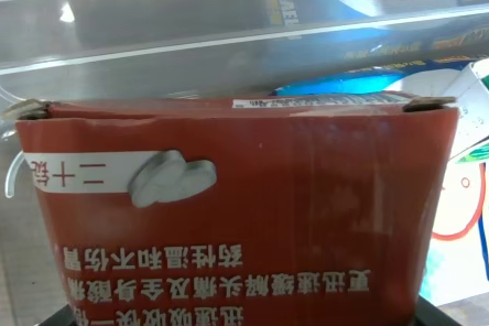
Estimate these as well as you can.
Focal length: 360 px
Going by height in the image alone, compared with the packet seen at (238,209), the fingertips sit lower.
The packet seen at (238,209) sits 0.05 m from the gripper's fingertips.
